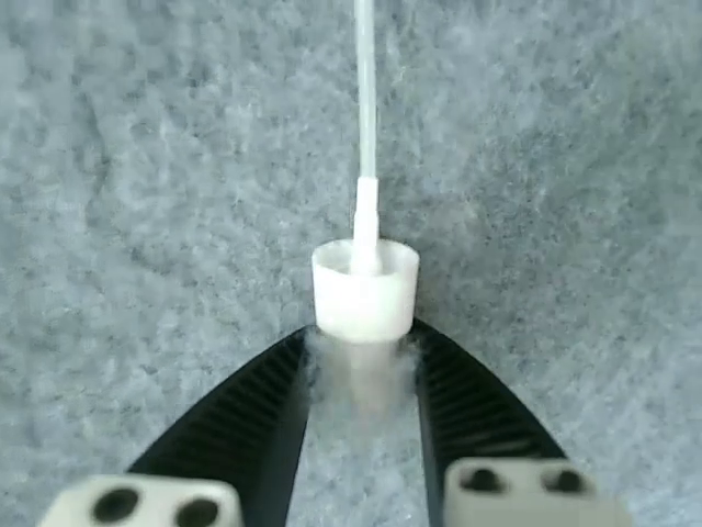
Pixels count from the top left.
From this vantage point, how far off is the tube at (364,99) in centimeters? Digits only. -> 10.5
please estimate depth for pixel (439,463)
Measure in centimeters. Digits only. -> 8.5
Between pixel (195,413) and pixel (321,462), which is at greater depth? -> pixel (321,462)
